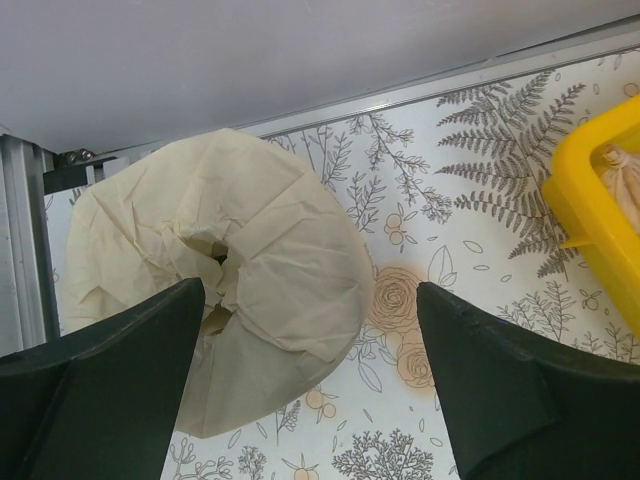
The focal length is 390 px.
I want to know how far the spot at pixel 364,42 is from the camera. 23.4 centimeters.
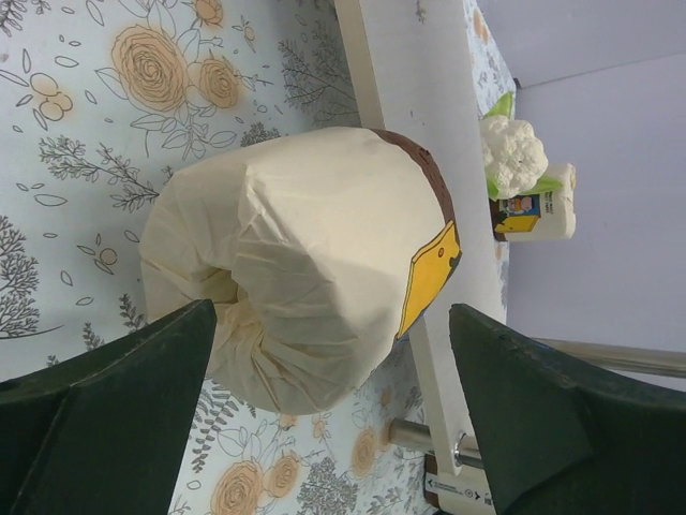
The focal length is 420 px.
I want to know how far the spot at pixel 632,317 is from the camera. 70.6 centimeters.
